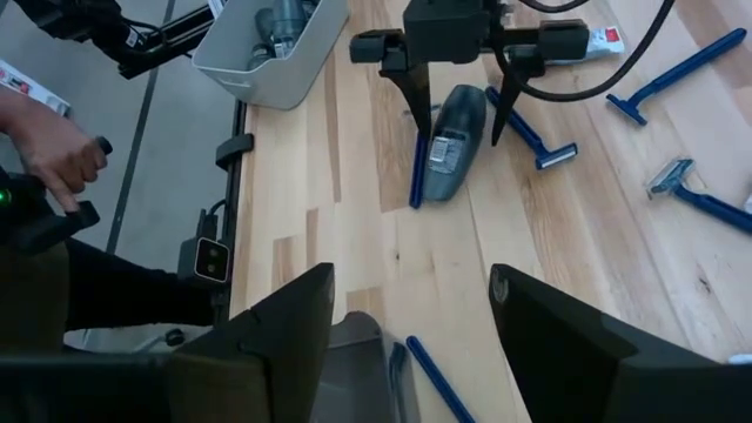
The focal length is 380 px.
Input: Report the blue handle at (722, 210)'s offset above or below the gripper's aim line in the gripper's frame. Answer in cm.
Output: 3.9 cm down.
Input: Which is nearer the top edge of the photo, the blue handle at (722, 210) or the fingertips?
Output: The blue handle at (722, 210).
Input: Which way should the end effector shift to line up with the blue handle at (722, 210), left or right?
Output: Right.
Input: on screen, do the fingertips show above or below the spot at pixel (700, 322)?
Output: Above.
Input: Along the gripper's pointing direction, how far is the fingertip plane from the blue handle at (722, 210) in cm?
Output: About 16.2 cm.
